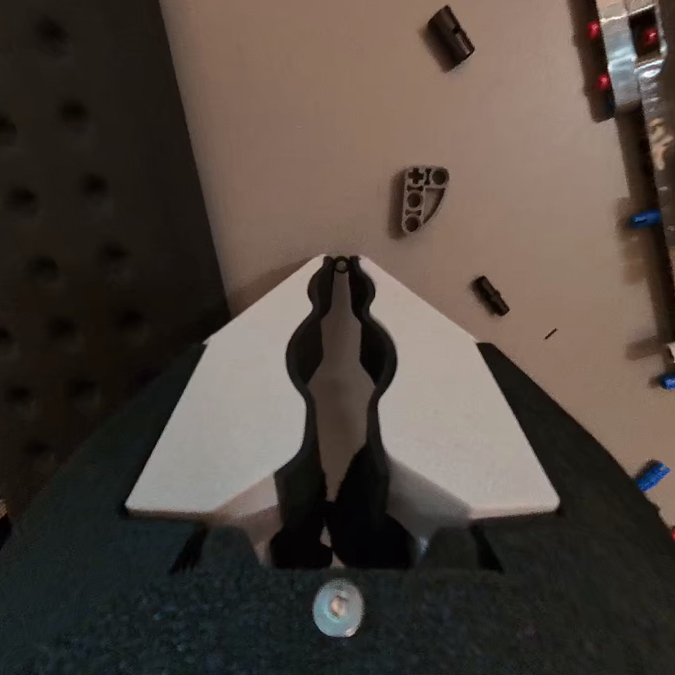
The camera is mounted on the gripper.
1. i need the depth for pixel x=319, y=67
14 cm
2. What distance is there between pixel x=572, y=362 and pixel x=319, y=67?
14 cm
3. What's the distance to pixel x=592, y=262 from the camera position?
16 cm
